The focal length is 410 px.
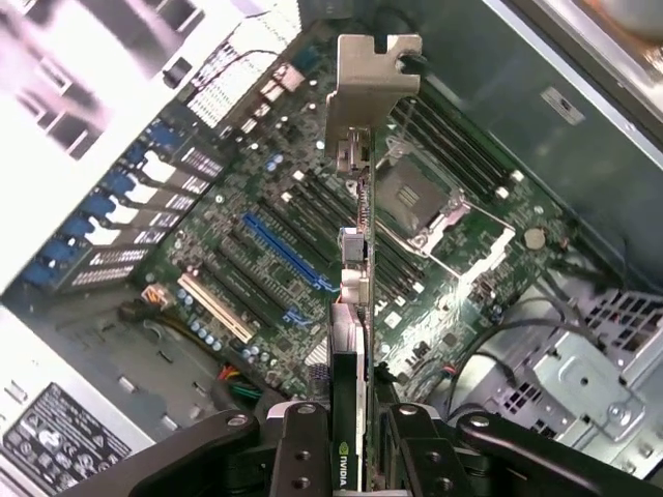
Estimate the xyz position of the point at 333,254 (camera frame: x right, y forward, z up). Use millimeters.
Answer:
(2, 384, -1)

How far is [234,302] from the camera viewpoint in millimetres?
387

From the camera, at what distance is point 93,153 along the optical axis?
234 millimetres

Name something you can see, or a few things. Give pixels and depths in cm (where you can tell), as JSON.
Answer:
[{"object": "gpu", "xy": [357, 239]}, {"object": "motherboard", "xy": [259, 239], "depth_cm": 38.5}]

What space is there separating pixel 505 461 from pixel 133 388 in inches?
9.88

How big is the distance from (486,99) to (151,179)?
0.270 metres

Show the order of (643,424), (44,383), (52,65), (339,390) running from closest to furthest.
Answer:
(339,390) < (44,383) < (643,424) < (52,65)

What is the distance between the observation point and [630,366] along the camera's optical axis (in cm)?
30.7

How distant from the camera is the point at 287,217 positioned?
1.258 feet

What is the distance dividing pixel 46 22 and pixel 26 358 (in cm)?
34.2

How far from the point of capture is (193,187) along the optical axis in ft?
1.156

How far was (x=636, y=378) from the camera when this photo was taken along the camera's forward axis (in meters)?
0.307

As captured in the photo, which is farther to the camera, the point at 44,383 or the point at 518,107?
the point at 518,107

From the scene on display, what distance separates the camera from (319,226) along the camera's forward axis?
38.2 centimetres

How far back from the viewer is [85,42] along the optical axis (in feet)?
1.300

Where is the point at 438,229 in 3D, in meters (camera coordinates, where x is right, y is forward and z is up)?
(0.098, 0.371, 0.022)

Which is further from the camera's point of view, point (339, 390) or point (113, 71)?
point (113, 71)

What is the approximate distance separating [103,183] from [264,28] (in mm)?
156
